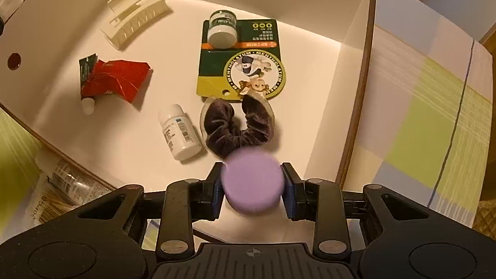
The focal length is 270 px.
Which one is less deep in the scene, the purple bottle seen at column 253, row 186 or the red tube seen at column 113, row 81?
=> purple bottle
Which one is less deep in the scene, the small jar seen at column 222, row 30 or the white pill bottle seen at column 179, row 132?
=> white pill bottle
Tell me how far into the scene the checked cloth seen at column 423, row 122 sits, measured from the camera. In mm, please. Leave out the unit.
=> 270
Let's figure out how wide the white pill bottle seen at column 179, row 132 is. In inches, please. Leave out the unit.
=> 1.2
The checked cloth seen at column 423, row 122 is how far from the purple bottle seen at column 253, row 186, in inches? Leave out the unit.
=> 10.1
